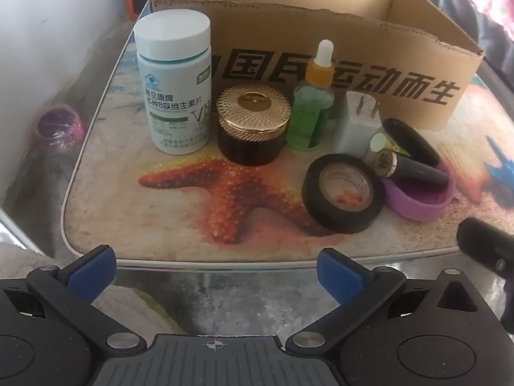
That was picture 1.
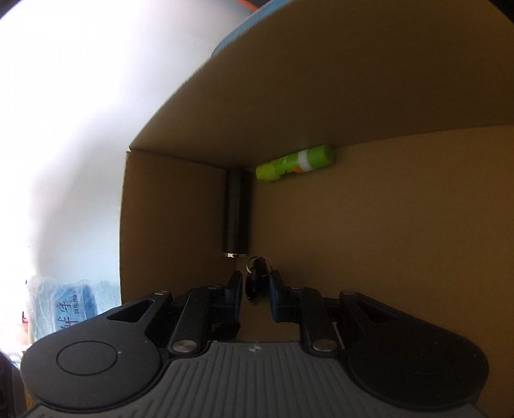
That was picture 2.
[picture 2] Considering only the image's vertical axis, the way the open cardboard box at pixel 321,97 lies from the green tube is up.
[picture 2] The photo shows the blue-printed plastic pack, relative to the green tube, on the left.
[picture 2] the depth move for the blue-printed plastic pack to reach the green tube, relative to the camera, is closer
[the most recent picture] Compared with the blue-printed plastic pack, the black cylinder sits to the right in the photo.
